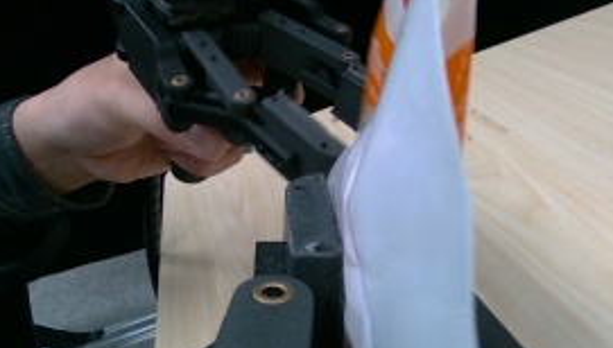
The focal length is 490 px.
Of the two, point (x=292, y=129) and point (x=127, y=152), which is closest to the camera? Point (x=292, y=129)
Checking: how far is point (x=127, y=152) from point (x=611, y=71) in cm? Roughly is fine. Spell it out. Forty centimetres
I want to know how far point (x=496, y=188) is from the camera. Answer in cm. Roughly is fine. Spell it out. Thirty-four centimetres
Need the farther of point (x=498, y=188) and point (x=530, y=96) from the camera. Point (x=530, y=96)
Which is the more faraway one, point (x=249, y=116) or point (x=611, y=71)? Point (x=611, y=71)
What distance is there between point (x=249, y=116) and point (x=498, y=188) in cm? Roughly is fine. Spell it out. Twenty-two centimetres
